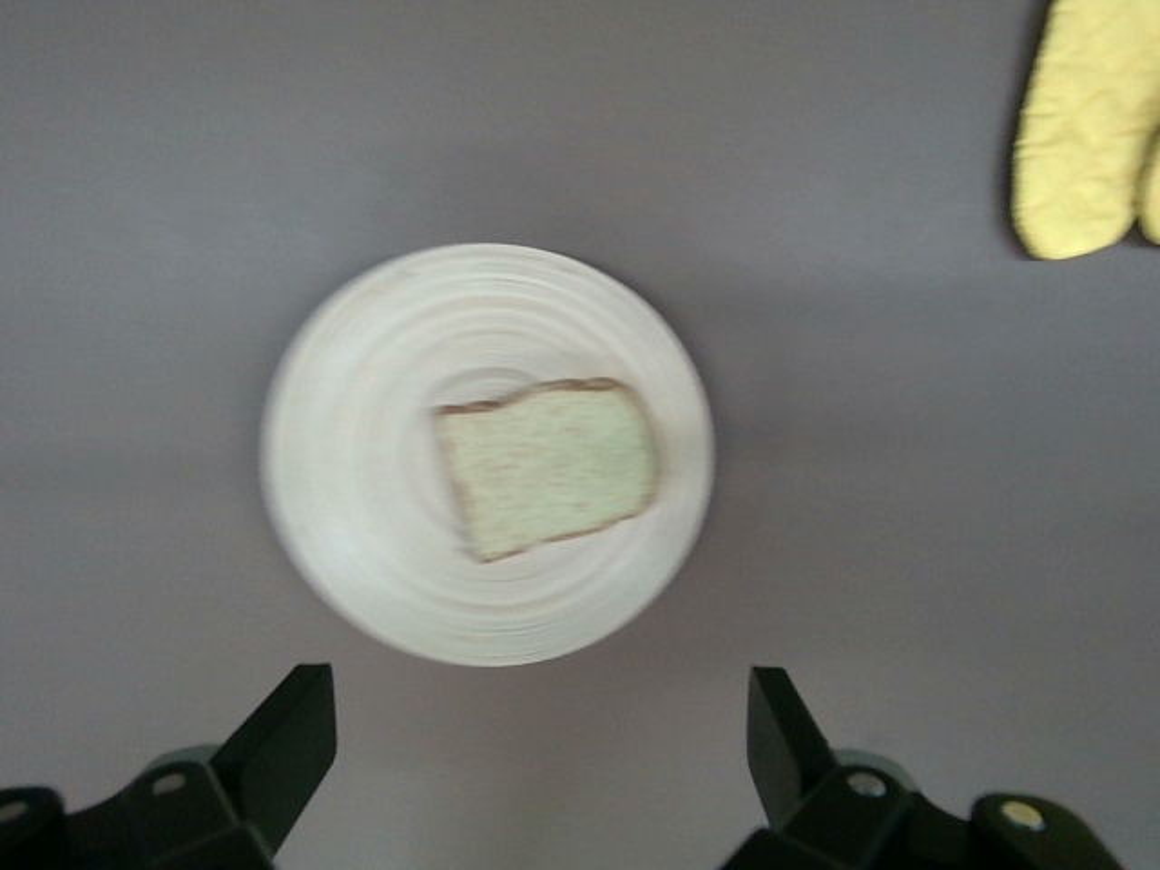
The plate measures 323 millimetres across.
